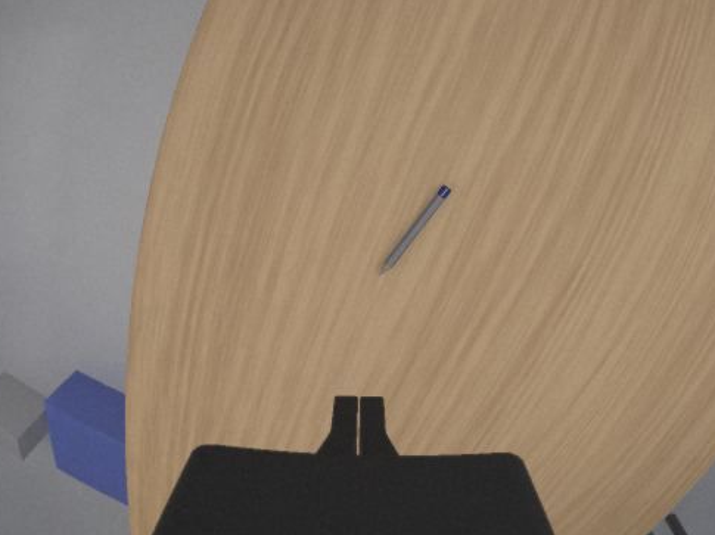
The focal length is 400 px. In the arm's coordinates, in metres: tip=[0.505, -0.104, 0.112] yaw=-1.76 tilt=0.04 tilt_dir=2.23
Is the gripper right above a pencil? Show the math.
Pencil: at (416, 229)
Spot straight below the gripper: (368, 266)
Error right in the picture ≈ 0.037 m
Error up in the picture ≈ 0.035 m
Picture right, in the arm's axes = (cos(yaw), sin(yaw)) = (cos(-1.76), sin(-1.76)) = (-0.188, -0.982)
Picture up, in the arm's axes = (-sin(yaw), cos(yaw)) = (0.982, -0.188)
Move = error right * picture right + error up * picture up = 0.037 * (-0.188, -0.982) + 0.035 * (0.982, -0.188) = (0.027, -0.043) m
Goal = tip + move = (0.505, -0.104) + (0.027, -0.043) = (0.532, -0.147) m
Length of the move = sqrt(0.027^2 + (-0.043)^2) = 0.051 m
Lined up (within 0.02 m)? 0.051 >= 0.02, so no
